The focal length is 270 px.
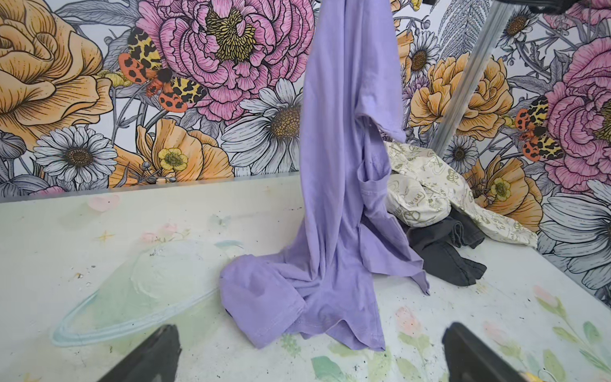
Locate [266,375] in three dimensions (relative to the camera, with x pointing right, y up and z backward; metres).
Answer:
(-0.051, -0.224, -0.362)

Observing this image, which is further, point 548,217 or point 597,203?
point 548,217

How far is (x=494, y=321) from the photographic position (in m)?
0.482

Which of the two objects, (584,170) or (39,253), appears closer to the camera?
(39,253)

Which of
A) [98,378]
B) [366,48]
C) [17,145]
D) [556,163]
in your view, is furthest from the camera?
[556,163]

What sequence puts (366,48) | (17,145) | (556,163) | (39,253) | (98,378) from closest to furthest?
(366,48) → (98,378) → (39,253) → (17,145) → (556,163)

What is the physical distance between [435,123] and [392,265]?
0.635 m

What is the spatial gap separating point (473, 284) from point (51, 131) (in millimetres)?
840

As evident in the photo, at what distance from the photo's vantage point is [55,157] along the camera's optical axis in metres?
0.544

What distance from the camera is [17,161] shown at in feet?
1.720

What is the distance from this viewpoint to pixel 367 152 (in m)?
0.351

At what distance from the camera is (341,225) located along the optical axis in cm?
43.2

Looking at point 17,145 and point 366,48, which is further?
point 17,145

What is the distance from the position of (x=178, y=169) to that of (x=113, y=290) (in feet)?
0.982

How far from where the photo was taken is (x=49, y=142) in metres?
0.527

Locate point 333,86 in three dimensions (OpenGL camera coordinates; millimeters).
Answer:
(32, 115, -316)

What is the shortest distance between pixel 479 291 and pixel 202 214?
0.571 metres

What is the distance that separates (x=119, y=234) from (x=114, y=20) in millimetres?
342

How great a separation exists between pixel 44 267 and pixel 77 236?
6.5 centimetres

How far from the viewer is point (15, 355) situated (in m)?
0.339

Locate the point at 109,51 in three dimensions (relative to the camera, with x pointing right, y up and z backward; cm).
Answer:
(-34.1, 22.9, -48.4)

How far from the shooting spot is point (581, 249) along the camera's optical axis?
0.641m

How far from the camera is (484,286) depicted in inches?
21.33
